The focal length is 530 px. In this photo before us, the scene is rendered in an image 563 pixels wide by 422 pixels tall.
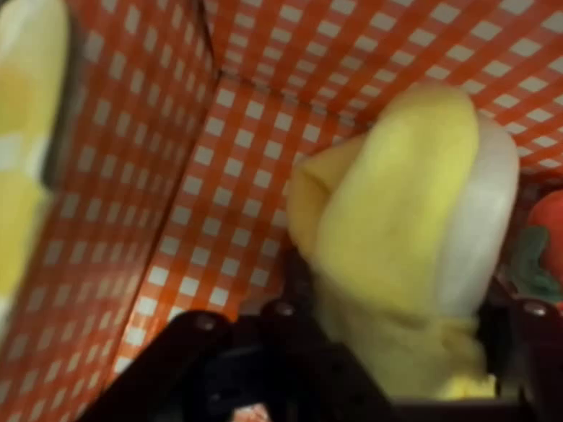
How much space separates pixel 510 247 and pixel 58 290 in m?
0.14

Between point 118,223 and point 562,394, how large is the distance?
0.11 meters

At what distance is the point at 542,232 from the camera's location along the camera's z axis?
0.534 feet

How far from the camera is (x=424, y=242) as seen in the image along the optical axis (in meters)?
0.12

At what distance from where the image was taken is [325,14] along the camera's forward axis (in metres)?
0.13

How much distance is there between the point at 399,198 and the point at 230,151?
0.07 metres

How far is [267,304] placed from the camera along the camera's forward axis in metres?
0.13

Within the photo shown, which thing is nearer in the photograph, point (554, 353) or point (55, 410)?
point (554, 353)

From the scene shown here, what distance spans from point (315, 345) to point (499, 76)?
8.4 centimetres

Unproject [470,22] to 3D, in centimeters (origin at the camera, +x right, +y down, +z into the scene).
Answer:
(4.3, -4.3, 12.0)

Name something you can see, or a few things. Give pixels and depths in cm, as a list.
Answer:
- banana (397, 205): 11.9 cm

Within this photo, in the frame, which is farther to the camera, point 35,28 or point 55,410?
point 55,410

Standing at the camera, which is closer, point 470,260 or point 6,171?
point 6,171

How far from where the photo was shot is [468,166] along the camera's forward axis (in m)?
0.12

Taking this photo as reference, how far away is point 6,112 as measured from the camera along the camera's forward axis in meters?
0.07

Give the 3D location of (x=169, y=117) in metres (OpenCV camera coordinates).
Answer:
(-0.032, -0.026, 0.148)

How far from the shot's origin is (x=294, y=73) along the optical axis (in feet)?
0.53

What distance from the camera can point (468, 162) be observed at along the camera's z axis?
0.12 m
